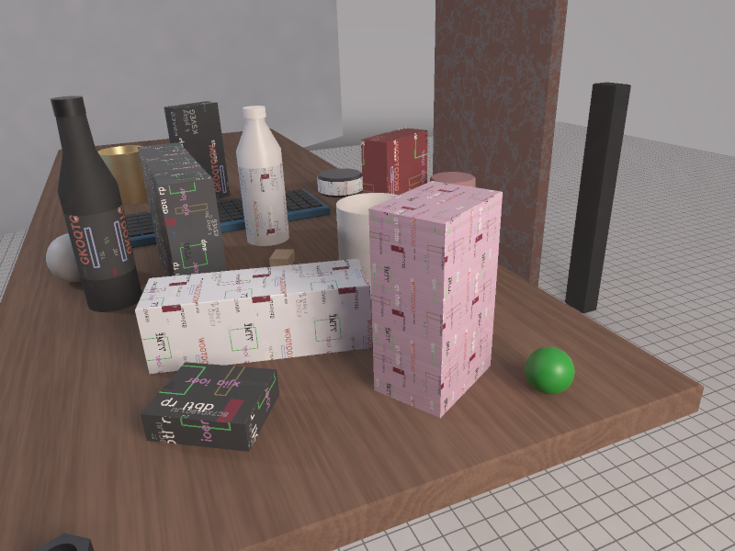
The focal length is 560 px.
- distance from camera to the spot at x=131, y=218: 900 millimeters
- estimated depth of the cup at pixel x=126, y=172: 998 millimeters
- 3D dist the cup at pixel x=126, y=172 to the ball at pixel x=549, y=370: 833 millimeters
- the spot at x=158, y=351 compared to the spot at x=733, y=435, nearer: the spot at x=158, y=351
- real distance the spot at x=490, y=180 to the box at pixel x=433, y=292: 1802 millimeters
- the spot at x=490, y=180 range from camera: 2124 millimeters
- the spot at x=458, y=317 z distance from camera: 436 millimeters
